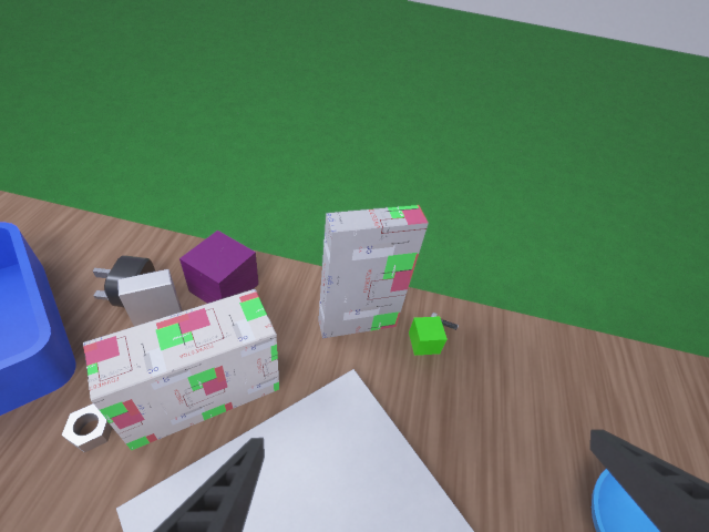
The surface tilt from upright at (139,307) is 0°.
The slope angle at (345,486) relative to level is 0°.
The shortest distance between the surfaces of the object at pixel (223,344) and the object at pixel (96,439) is 7 millimeters.
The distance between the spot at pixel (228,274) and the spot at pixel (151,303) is 64 millimeters.
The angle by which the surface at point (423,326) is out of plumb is 89°.
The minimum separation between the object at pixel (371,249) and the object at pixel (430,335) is 13 millimeters.
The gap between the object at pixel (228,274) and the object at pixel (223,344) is 46 millimeters.
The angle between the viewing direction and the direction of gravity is 42°.
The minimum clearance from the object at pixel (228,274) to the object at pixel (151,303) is 17 millimeters.
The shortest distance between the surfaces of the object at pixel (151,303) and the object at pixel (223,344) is 52 millimeters.
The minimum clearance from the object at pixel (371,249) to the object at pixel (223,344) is 52 millimeters.
